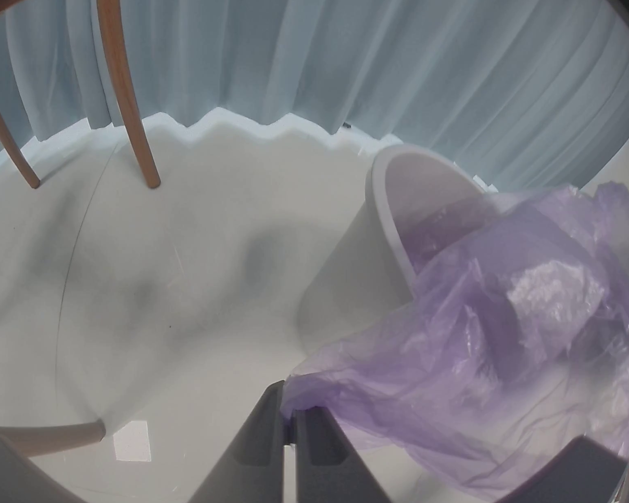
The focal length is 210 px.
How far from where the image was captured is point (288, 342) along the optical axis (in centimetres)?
28.9

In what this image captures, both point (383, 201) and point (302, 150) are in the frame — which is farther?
point (302, 150)

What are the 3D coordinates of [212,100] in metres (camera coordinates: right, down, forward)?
(-0.256, -0.413, 0.462)

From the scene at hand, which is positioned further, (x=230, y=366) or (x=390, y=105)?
(x=390, y=105)

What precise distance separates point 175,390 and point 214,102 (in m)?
0.654

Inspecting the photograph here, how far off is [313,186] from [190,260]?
310 mm

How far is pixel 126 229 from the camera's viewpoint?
278 mm

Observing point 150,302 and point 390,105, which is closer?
point 150,302

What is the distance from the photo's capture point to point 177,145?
1.359 feet

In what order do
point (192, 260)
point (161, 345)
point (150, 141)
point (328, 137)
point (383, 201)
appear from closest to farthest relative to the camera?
point (383, 201) < point (161, 345) < point (192, 260) < point (150, 141) < point (328, 137)

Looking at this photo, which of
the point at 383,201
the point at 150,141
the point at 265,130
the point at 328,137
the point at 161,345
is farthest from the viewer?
the point at 328,137

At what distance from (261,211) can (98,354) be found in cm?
36.2

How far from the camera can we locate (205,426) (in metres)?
0.191

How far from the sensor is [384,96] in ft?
1.795

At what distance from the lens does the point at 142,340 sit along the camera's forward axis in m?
0.213

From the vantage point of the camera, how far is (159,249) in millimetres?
286

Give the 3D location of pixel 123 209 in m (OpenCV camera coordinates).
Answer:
(-0.347, -0.089, 0.293)

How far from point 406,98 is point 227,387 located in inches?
31.28

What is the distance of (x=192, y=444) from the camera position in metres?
0.171

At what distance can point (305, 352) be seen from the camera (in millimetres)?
292

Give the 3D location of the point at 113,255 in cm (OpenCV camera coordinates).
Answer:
(-32.1, -0.2, 25.0)

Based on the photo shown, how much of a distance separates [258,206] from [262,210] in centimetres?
1.3

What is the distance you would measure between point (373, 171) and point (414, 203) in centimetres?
13.7
